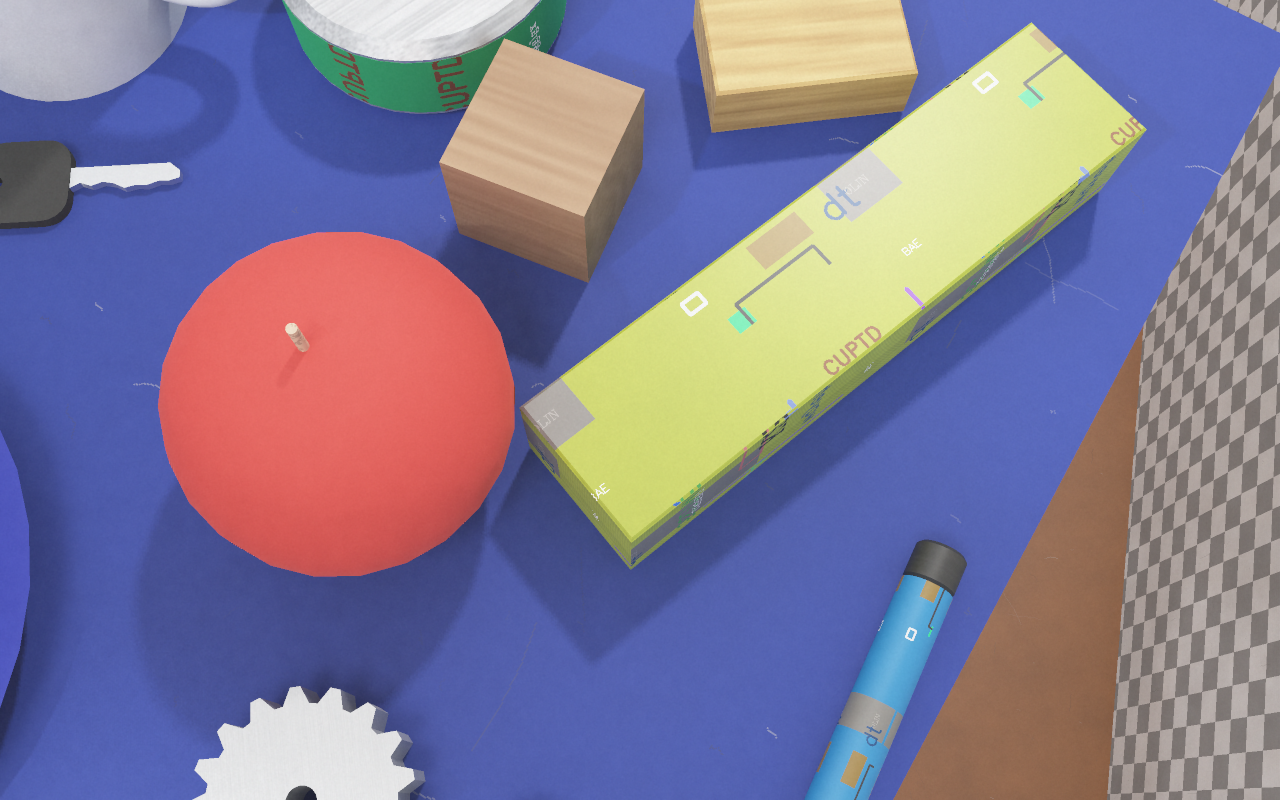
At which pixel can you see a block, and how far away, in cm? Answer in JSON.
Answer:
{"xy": [801, 60], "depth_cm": 35.0}

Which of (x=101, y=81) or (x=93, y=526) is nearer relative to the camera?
(x=93, y=526)

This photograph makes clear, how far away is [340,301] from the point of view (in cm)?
26.6

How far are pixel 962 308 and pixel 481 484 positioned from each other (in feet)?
0.498

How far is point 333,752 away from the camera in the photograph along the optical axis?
29.2 centimetres

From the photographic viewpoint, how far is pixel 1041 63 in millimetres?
335

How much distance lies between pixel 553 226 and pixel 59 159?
153 mm

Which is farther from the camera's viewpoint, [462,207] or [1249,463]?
[1249,463]

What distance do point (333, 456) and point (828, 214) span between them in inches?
5.62

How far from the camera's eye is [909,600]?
1.014ft

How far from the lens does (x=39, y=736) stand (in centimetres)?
30.8

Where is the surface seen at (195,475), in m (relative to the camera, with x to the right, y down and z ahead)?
(-0.098, 0.017, 0.269)

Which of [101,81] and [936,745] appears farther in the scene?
[936,745]

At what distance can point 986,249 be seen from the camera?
1.037 feet

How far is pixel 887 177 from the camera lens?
32.3 cm

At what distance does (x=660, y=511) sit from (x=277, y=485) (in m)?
0.089

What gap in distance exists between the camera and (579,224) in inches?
12.49

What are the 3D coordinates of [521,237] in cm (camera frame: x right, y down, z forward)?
(-3.3, -4.5, 34.0)
